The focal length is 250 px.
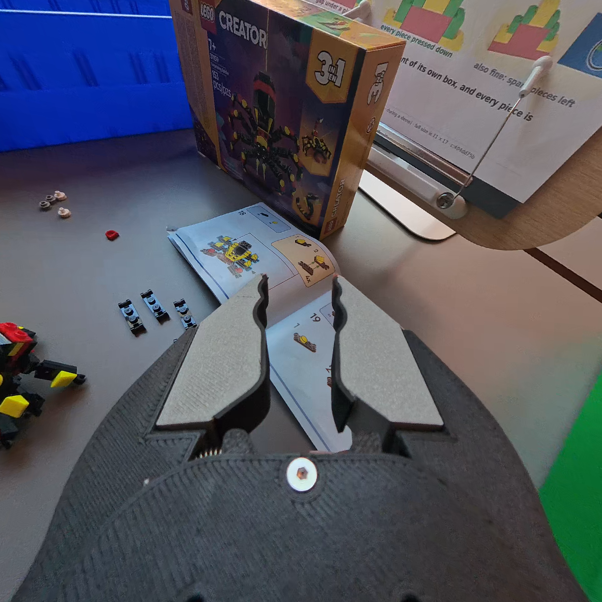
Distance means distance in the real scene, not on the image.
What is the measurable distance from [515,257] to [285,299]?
265mm

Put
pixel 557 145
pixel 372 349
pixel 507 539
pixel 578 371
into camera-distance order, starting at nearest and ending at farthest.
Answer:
1. pixel 507 539
2. pixel 372 349
3. pixel 557 145
4. pixel 578 371

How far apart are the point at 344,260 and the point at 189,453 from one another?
0.691ft

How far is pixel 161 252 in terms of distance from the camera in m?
0.218

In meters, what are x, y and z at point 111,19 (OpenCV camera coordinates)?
(-0.168, -0.250, 0.225)

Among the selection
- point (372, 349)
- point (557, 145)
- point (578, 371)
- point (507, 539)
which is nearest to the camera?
point (507, 539)

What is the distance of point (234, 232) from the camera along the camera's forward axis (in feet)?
0.751

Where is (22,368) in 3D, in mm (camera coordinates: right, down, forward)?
(-151, 36, 137)

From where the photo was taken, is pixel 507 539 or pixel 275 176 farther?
pixel 275 176

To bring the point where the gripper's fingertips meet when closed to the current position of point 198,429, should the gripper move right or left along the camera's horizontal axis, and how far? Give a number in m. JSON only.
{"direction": "left", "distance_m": 0.025}

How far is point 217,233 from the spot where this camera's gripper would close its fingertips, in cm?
11.6

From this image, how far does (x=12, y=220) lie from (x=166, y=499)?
0.297 metres

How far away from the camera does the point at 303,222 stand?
24.7 cm

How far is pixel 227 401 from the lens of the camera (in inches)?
2.66

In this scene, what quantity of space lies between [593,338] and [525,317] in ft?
0.203

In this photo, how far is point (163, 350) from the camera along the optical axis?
0.173 metres

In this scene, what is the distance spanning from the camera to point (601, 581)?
9.5cm

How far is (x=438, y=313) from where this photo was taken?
222 millimetres

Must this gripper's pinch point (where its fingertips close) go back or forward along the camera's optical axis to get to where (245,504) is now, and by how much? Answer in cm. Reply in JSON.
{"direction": "back", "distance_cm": 10.7}

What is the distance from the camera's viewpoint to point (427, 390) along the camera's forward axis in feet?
0.235

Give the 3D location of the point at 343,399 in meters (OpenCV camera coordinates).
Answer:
(0.012, 0.028, 0.072)

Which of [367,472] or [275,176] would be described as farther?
[275,176]

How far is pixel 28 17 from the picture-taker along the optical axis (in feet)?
0.663

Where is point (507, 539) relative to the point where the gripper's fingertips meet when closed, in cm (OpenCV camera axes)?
(3.5, 5.4, -11.1)

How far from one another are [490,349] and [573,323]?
10.3 cm

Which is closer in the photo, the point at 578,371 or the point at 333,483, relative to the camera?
the point at 333,483

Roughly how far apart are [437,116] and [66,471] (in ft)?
1.093
